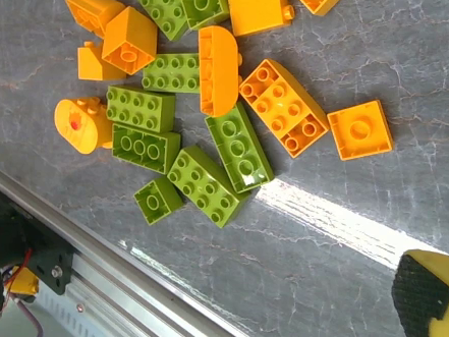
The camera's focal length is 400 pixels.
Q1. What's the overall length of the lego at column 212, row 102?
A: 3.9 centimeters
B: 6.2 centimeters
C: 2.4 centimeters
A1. B

